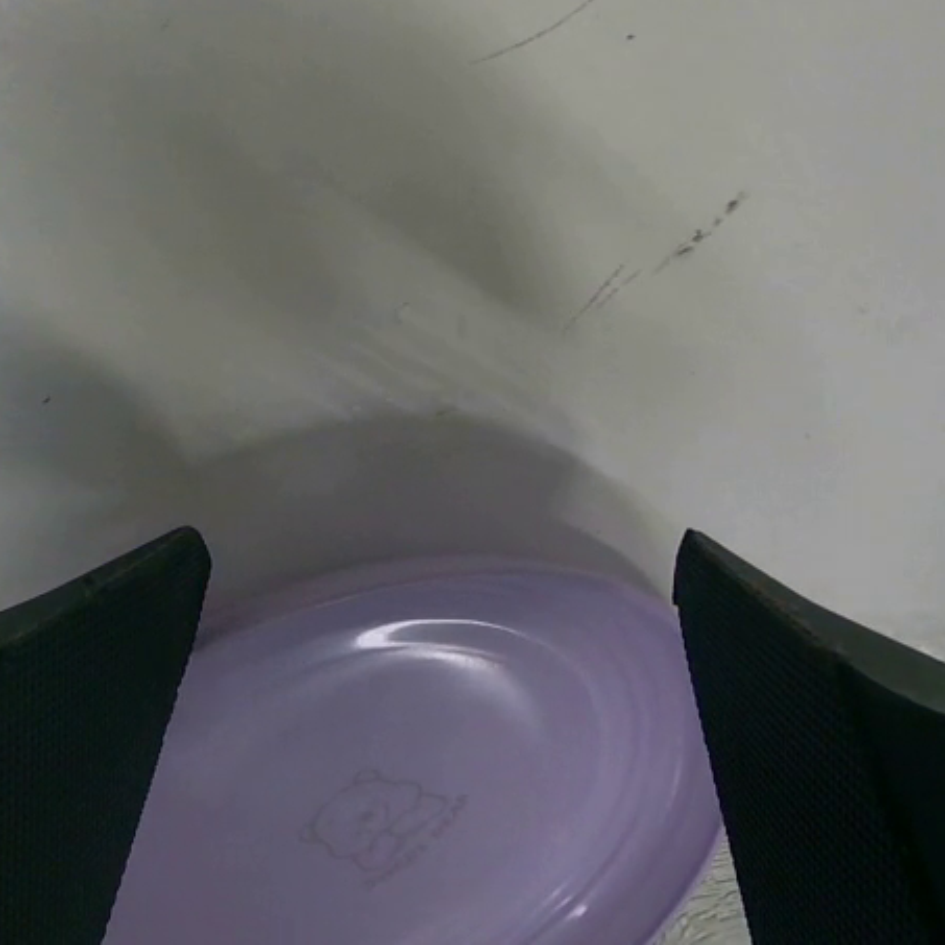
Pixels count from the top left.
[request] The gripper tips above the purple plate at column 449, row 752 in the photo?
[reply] Yes.
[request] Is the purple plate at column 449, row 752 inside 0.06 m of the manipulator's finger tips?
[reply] No.
